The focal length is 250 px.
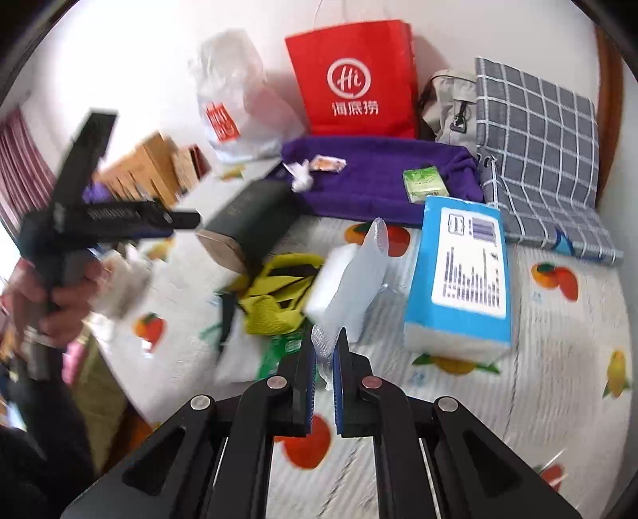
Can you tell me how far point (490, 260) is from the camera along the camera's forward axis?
0.583ft

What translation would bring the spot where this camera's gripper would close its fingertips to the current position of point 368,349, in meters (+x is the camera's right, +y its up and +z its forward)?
(0.039, -0.034, 0.086)

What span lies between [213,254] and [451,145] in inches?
17.05

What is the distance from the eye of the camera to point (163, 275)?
344 mm

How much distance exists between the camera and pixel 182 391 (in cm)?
21.6

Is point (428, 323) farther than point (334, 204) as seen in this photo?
No

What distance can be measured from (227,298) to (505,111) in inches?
18.75

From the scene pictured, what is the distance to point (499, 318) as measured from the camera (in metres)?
0.15

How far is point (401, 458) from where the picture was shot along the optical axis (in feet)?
0.14

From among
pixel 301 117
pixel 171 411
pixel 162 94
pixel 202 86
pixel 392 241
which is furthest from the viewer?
pixel 162 94

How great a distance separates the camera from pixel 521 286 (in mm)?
211

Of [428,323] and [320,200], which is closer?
[428,323]

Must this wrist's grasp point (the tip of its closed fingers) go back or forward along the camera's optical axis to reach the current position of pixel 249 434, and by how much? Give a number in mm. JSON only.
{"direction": "back", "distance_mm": 79}

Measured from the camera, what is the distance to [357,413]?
6.6 cm

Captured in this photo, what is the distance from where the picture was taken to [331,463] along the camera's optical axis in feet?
0.51

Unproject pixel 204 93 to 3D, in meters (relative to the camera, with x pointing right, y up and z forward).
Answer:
(-0.255, 0.379, 0.376)

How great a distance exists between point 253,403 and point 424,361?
0.18 metres

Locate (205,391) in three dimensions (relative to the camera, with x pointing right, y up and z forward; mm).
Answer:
(-124, -126, 214)

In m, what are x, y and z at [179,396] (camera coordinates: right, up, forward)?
(-0.160, -0.138, 0.212)

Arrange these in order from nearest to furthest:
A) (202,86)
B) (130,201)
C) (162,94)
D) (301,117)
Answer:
1. (130,201)
2. (202,86)
3. (301,117)
4. (162,94)

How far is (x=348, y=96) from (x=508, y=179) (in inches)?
12.79

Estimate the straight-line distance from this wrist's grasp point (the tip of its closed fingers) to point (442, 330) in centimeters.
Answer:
8.7

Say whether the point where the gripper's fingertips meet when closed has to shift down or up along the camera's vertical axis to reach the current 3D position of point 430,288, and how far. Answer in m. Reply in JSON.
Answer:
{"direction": "up", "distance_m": 0.024}

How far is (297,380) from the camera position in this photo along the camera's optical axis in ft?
0.26

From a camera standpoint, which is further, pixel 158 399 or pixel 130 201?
pixel 158 399

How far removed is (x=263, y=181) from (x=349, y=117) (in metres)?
0.25

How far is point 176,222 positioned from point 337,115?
405 millimetres
